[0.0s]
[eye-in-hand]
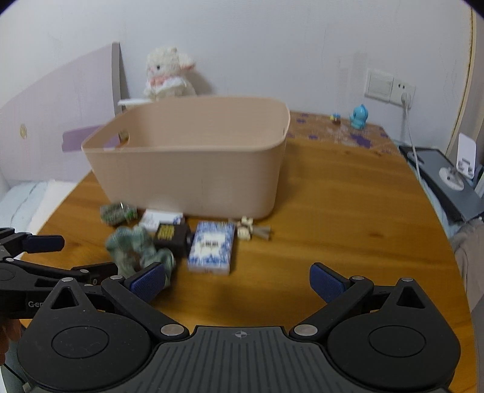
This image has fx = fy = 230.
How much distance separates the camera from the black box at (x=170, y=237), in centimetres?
26
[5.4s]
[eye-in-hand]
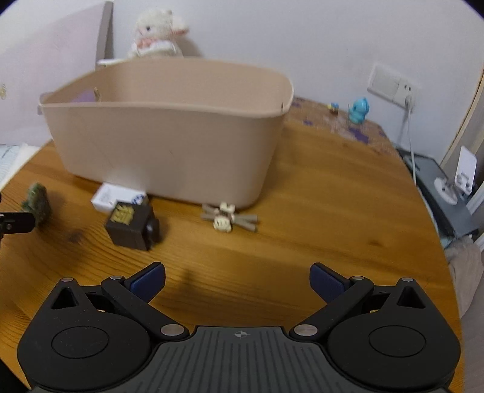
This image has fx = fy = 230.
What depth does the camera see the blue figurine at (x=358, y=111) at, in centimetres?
49
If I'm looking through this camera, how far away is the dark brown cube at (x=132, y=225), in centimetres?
18
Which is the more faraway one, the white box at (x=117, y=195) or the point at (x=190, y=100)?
point at (x=190, y=100)
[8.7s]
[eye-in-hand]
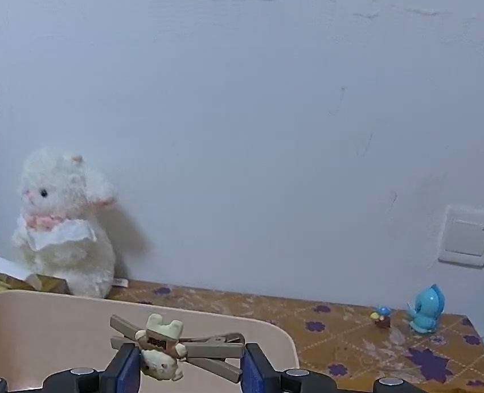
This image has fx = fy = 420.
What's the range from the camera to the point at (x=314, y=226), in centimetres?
64
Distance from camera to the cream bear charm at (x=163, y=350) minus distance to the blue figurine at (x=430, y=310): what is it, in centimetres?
-43
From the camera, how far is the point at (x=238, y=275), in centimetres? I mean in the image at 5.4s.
20
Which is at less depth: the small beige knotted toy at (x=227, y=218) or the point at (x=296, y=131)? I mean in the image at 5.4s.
small beige knotted toy at (x=227, y=218)
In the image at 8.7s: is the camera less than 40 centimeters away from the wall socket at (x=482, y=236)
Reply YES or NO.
NO
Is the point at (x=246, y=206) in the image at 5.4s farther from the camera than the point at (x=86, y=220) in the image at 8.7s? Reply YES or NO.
NO
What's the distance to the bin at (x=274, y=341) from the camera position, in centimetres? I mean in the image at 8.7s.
34
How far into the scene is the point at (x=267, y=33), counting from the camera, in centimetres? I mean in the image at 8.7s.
59
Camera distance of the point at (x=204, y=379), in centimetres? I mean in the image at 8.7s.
37
